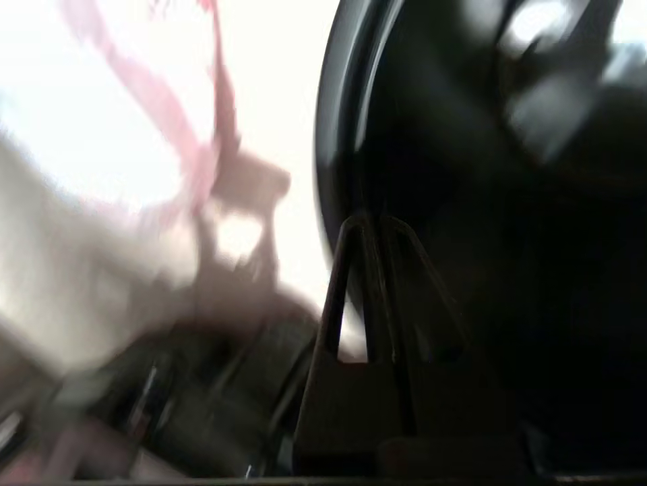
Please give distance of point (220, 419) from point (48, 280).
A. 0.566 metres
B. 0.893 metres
A
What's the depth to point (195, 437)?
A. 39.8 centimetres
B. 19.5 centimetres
A
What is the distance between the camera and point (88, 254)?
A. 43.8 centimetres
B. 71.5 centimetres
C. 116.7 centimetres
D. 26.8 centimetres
B
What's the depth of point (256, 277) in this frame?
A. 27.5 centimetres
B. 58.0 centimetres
B
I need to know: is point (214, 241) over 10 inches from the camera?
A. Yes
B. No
A
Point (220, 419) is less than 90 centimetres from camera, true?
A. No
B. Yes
B
